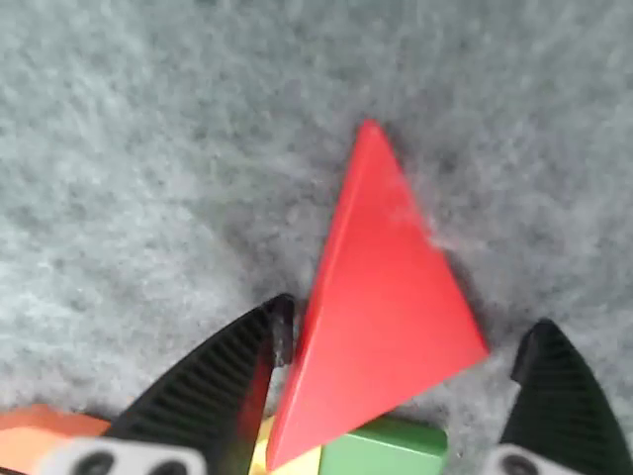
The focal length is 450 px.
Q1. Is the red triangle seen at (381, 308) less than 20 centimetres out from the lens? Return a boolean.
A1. true

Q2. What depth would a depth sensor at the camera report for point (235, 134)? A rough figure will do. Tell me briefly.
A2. About 9 centimetres.

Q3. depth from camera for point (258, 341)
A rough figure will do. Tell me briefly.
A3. 10 centimetres.

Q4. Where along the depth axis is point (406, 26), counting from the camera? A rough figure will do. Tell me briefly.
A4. I'd say 8 centimetres.

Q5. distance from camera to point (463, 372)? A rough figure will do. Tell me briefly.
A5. I'd say 13 centimetres.

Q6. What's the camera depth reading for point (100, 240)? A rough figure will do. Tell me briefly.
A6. 11 centimetres, roughly.

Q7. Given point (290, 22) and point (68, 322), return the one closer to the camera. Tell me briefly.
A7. Point (290, 22) is in front.

